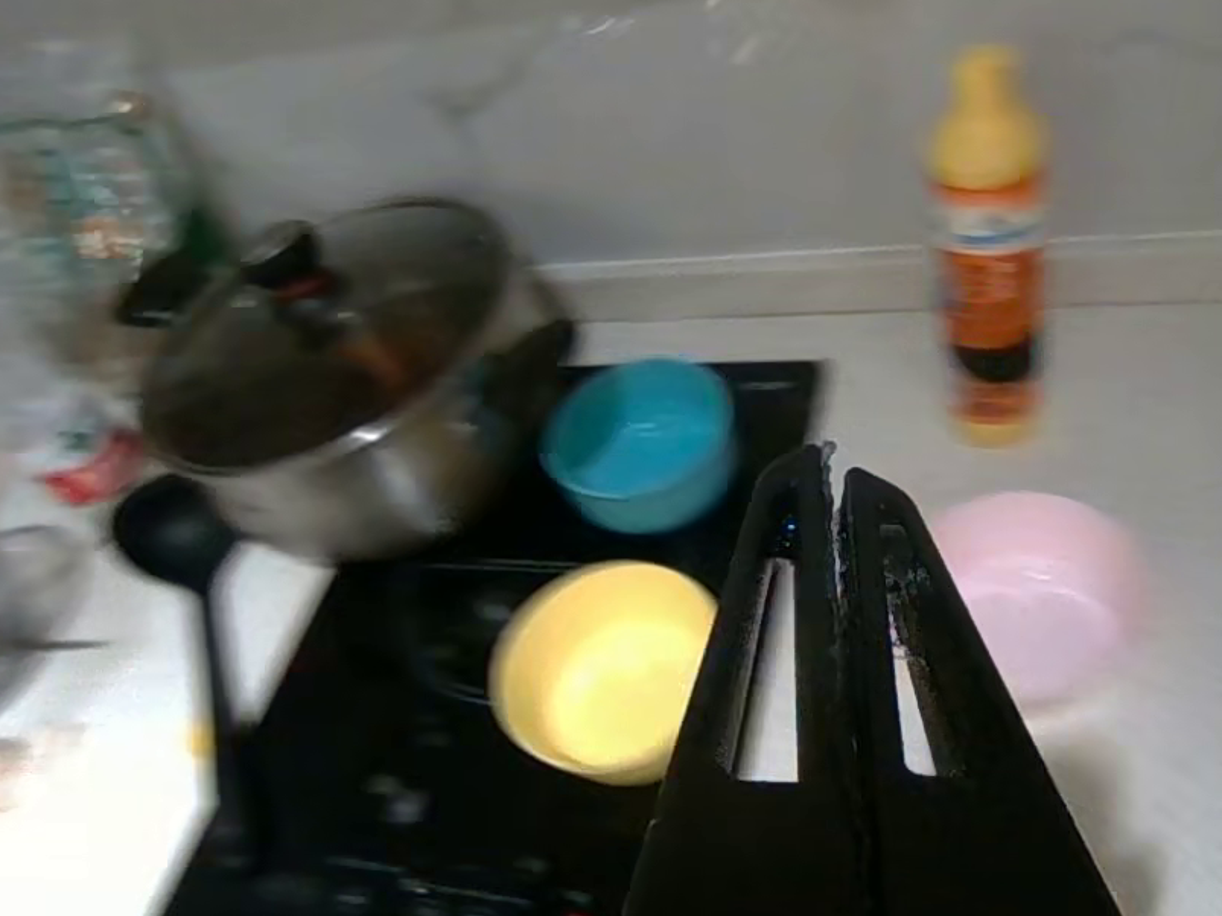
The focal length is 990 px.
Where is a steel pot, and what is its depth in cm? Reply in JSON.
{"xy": [352, 375], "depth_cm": 59.8}
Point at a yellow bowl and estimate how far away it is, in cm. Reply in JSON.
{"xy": [595, 661], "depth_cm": 57.3}
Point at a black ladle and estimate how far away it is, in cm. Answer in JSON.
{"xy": [175, 539], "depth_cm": 66.3}
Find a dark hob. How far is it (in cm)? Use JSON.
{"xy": [440, 892], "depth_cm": 50.2}
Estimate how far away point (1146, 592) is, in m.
0.54
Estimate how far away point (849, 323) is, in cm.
72.1
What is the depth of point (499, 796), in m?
0.53
